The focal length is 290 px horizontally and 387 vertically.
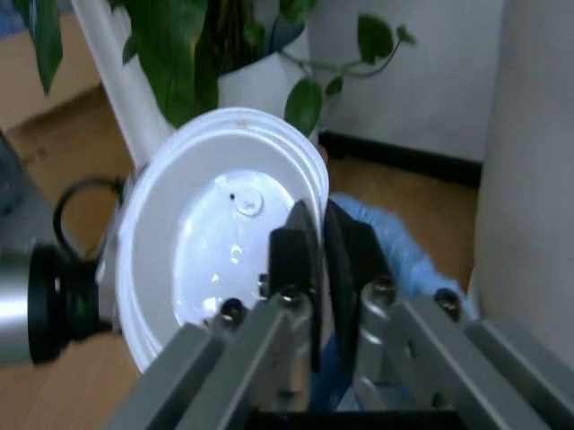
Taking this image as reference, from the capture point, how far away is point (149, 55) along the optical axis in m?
0.48

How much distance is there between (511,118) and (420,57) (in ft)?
1.78

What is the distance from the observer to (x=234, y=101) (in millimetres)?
582

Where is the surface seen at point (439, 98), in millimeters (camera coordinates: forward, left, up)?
(809, -433, 252)

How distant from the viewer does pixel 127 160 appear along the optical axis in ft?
3.67

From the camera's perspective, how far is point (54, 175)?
0.96 m

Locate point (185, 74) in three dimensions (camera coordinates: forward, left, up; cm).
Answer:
(42.4, 15.0, 15.9)

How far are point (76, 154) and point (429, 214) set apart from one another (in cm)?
116.1

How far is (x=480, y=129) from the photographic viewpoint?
0.77 metres

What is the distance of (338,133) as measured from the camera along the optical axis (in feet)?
3.62

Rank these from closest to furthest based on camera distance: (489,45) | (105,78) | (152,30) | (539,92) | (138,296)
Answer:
(138,296)
(539,92)
(152,30)
(489,45)
(105,78)

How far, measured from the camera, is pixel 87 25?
30.88 inches

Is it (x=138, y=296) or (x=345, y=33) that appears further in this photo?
(x=345, y=33)

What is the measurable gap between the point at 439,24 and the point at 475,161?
0.991 ft

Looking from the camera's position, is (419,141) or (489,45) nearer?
(489,45)

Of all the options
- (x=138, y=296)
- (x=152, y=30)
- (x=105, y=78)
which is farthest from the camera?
(x=105, y=78)

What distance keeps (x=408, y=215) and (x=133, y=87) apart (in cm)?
88.3

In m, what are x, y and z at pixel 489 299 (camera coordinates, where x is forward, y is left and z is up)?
(0.431, -0.306, -0.092)

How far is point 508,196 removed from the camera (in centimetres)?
34.8

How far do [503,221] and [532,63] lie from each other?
0.15 meters

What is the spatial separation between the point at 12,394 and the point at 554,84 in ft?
3.95

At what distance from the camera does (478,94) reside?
740mm

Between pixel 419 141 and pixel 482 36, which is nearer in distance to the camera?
pixel 482 36
